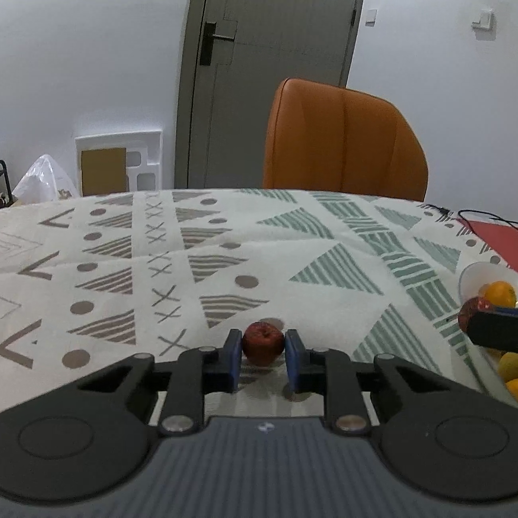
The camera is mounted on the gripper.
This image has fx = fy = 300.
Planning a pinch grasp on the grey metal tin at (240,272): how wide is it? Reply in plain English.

I can't spot any grey metal tin.

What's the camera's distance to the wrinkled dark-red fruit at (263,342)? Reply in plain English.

Seen from the camera, the wrinkled dark-red fruit at (263,342) lies at a depth of 5.6 inches.

